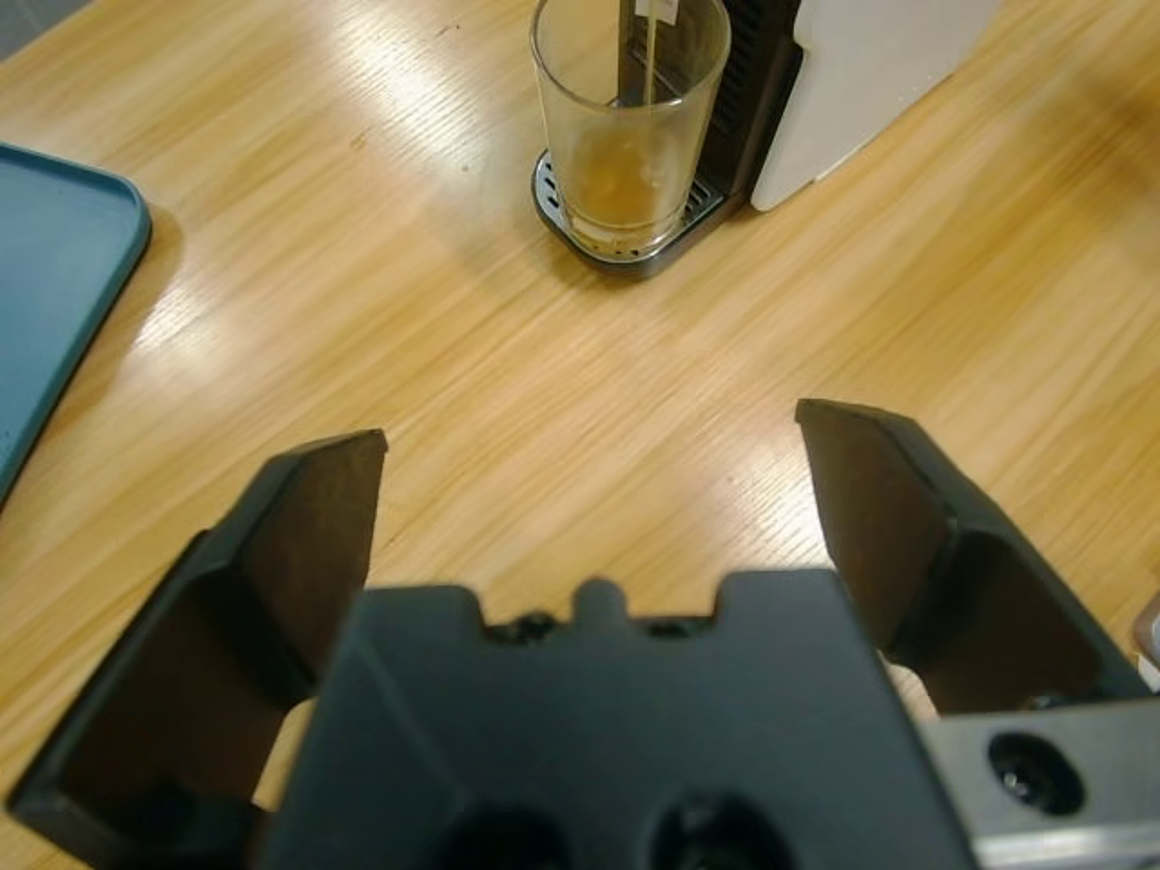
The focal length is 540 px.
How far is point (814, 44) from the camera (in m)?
0.19
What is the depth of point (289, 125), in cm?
31.3
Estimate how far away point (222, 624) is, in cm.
7.3
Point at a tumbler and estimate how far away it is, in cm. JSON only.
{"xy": [628, 113], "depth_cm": 19.1}
